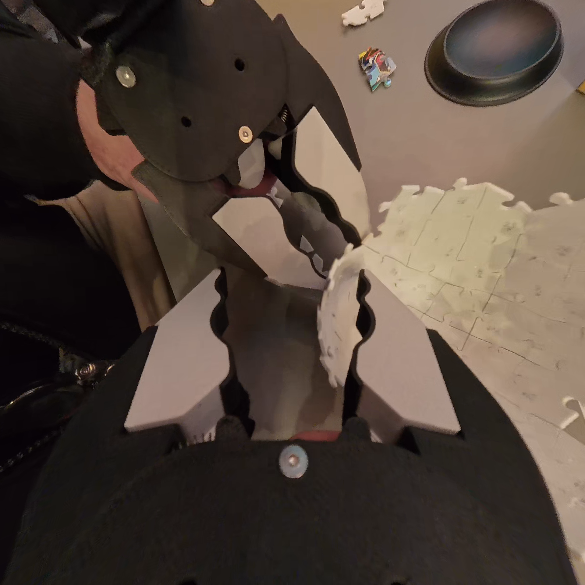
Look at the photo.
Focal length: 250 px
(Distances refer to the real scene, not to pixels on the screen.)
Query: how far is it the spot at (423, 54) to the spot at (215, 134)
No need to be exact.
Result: Around 0.22 meters.
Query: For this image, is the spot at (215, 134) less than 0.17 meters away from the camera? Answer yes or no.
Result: Yes.
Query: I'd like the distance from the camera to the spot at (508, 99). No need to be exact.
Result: Around 0.18 meters.
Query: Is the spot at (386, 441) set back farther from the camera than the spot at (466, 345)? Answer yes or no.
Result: No.
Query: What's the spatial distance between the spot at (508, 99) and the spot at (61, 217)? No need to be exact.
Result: Around 0.38 meters.
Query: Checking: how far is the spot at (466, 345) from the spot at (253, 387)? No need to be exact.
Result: Around 0.14 meters.
